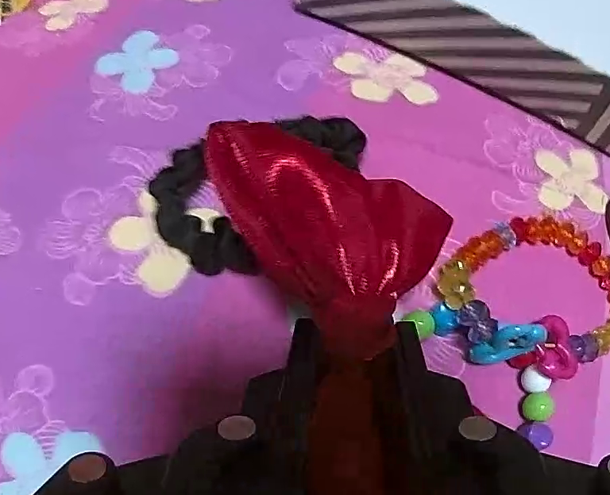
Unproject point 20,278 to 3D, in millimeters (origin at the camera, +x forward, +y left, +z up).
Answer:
(145, 96, -11)

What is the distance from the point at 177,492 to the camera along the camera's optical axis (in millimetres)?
66

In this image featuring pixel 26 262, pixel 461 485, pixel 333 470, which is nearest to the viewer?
pixel 461 485

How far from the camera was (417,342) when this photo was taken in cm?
10.8

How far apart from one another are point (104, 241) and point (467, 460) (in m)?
0.129

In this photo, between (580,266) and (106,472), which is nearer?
(106,472)

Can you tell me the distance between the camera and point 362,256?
0.379ft

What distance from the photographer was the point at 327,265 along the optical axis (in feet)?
0.379

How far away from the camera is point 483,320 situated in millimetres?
137

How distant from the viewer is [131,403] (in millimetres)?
129

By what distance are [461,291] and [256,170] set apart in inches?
2.86

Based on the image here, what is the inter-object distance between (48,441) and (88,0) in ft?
0.718

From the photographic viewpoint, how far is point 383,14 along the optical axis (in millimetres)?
196

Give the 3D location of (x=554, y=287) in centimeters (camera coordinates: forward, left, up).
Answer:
(15.5, -8.6, -1.5)

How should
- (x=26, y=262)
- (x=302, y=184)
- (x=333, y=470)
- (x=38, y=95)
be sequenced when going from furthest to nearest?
(x=38, y=95) > (x=26, y=262) > (x=302, y=184) > (x=333, y=470)

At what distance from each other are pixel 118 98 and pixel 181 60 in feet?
0.109

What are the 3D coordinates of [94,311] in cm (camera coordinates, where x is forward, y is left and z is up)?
(14.2, 6.6, -2.0)

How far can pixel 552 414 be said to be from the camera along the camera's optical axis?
12.9 centimetres

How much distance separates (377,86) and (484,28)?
5.2 centimetres

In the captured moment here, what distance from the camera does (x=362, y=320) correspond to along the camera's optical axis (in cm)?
11.2

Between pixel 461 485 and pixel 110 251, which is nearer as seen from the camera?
pixel 461 485

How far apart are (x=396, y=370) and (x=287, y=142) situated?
0.061 meters

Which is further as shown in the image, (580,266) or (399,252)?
(580,266)
